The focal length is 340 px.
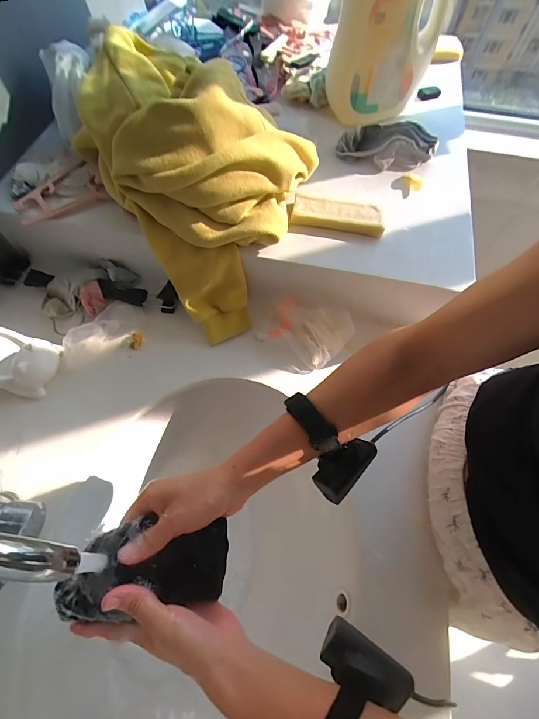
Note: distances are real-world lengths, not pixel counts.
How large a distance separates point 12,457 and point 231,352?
12.36 inches

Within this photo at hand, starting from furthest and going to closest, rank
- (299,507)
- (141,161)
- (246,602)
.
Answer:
(299,507), (246,602), (141,161)

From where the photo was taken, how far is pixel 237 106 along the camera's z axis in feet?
1.291

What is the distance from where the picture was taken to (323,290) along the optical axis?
0.491m

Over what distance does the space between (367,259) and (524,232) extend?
1.189 metres

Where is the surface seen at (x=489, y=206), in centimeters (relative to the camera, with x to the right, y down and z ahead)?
(74.7, -52.2, 115.4)

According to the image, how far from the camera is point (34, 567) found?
0.686 ft

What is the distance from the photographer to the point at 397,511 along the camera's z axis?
44.4 cm

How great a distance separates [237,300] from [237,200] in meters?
0.142

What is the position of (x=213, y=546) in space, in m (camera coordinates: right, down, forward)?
(-0.054, 0.178, 0.323)

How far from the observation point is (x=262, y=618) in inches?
21.24

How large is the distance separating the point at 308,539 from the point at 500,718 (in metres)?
0.914

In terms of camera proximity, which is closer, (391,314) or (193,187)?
(193,187)

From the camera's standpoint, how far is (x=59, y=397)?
1.531 feet

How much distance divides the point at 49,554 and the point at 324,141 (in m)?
0.679

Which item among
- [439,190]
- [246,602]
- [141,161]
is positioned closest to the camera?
[141,161]

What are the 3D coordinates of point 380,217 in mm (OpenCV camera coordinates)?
(157, -200, 477)

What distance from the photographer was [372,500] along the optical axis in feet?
1.492

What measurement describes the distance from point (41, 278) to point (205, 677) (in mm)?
562

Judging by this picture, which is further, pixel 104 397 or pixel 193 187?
pixel 104 397

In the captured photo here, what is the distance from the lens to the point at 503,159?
37.18 inches

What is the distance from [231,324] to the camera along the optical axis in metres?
0.510

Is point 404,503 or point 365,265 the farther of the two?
point 365,265
